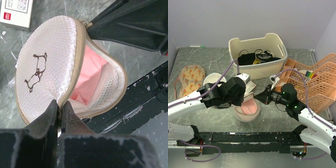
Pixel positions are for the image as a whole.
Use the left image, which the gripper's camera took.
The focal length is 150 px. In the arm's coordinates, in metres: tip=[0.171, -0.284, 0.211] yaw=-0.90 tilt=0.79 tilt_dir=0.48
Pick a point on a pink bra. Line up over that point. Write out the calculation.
Pink bra: pixel (92, 77)
Where the gripper would land: (50, 82)
Offset right in the image ≈ 0.043 m
Offset up in the image ≈ 0.022 m
Image right, in the arm's axes = (cos(yaw), sin(yaw)) = (cos(-0.90), sin(-0.90)) = (0.622, -0.783)
Image up, in the arm's axes = (-sin(yaw), cos(yaw)) = (0.783, 0.622)
Move = offset right × image right + offset up × image up = 0.043 × (0.622, -0.783) + 0.022 × (0.783, 0.622) = (0.044, -0.020) m
Target = tip + move = (0.171, -0.284) + (0.044, -0.020) = (0.215, -0.304) m
Distance to move = √(0.044² + (-0.020)²) = 0.048 m
Lined up already (within 0.02 m)? 0.048 ≥ 0.02, so no
